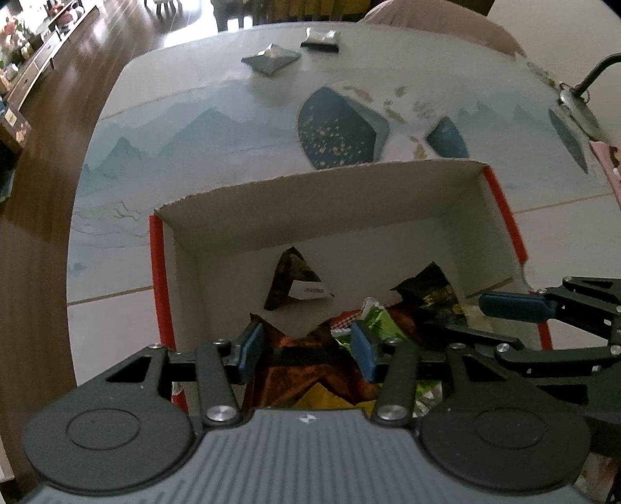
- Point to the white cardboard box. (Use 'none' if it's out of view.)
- column 330, row 209
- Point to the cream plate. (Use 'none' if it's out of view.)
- none
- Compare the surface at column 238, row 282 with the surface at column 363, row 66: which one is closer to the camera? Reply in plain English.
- Between the surface at column 238, row 282 and the surface at column 363, row 66, the lens is nearest to the surface at column 238, row 282.
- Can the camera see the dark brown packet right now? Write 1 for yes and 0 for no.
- 1
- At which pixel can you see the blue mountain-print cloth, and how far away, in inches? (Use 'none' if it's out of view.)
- column 202, row 128, 13.0 inches
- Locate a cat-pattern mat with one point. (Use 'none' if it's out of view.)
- none
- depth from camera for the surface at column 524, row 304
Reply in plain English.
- The depth of the surface at column 524, row 304 is 5.7 inches.
